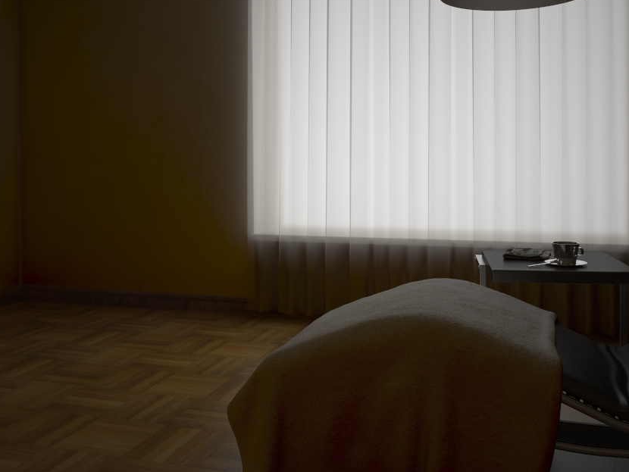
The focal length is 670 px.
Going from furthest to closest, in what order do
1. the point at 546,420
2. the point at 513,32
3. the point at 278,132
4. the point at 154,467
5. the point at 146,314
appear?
1. the point at 146,314
2. the point at 278,132
3. the point at 513,32
4. the point at 154,467
5. the point at 546,420

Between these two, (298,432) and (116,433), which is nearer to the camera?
(298,432)

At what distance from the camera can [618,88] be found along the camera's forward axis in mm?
3178

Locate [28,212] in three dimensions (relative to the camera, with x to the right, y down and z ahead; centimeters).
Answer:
(-189, -16, 448)

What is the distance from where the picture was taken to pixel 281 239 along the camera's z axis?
3823 mm

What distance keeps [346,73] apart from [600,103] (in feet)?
4.33

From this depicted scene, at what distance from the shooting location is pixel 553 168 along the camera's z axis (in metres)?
3.33

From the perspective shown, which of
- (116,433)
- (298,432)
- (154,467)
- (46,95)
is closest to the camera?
(298,432)

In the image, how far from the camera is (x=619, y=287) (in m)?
2.57

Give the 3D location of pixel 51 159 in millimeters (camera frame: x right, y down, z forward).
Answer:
(-1716, -501, 4383)

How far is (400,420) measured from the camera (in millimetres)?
1744

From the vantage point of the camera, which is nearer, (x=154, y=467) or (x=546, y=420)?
(x=546, y=420)

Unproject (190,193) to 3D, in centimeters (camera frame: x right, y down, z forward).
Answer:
(-75, -26, 408)

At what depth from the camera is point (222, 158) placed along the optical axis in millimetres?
3991

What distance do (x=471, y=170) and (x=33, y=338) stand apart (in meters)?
2.43

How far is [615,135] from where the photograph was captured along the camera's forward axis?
10.5 ft

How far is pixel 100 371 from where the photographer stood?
3008 mm

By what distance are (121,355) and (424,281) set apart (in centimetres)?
166

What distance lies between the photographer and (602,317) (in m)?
3.35

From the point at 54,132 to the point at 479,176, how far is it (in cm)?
273

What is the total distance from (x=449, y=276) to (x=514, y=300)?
1377mm

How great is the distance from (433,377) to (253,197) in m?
2.32

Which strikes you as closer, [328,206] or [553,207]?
[553,207]
